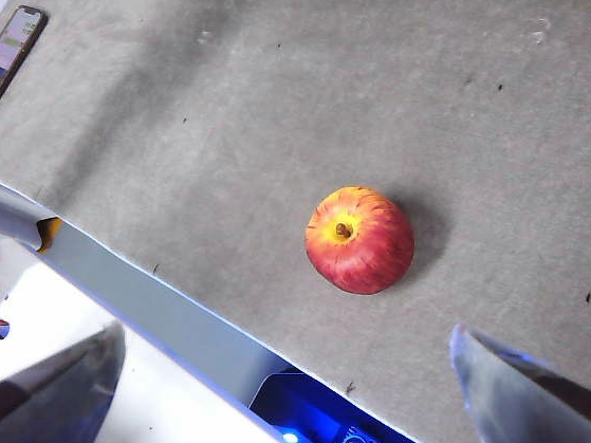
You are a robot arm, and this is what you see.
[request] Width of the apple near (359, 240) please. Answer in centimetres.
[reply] Approximately 7.4 centimetres.
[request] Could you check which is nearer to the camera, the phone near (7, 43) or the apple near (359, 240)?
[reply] The nearer one is the apple.
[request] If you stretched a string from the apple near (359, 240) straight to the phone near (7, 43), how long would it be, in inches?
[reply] About 25.9 inches.
